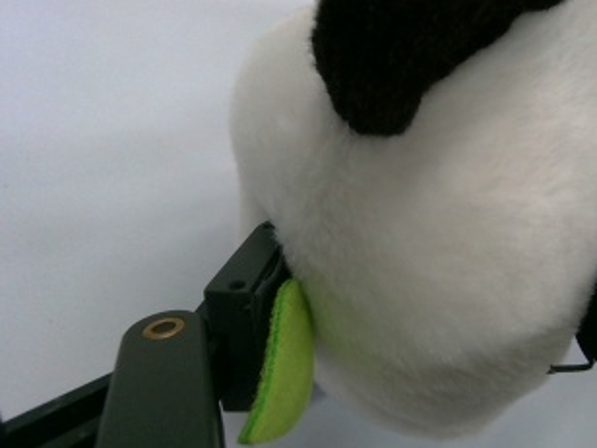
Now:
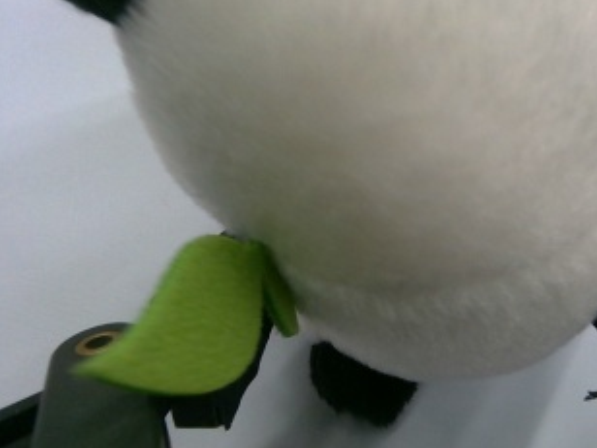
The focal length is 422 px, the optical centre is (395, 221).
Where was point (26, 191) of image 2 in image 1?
[87, 95]
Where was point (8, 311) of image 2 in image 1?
[47, 188]
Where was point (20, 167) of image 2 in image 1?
[87, 74]
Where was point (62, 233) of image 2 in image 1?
[107, 141]
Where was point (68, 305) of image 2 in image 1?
[95, 201]
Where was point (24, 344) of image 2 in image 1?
[52, 219]
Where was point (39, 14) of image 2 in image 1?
out of view
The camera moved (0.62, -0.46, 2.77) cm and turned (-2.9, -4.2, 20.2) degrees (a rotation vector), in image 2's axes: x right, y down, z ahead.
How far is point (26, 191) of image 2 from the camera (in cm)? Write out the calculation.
Same point in image 1: (87, 95)
Lens distortion: small
Corrected for the turn = (87, 95) rotated by (2.9, 4.2, -20.2) degrees = (102, 184)
Parallax in x = 102 - 26 = 76 px
Pixels from centre = 102 - 395 = -293 px
Depth = (focal length * move right - pixels from centre * move ahead) / parallax = (422 * 0.62 - (-293) * 2.77) / 76 = (261.64 - (-811.61)) / 76 = 1073.25 / 76 = 14.1 cm
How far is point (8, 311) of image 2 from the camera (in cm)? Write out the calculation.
Same point in image 1: (47, 188)
Lens distortion: small
Corrected for the turn = (47, 188) rotated by (2.9, 4.2, -20.2) degrees = (102, 280)
Parallax in x = 102 - 8 = 94 px
Pixels from centre = 102 - 395 = -293 px
Depth = (focal length * move right - pixels from centre * move ahead) / parallax = (422 * 0.62 - (-293) * 2.77) / 94 = (261.64 - (-811.61)) / 94 = 1073.25 / 94 = 11.4 cm
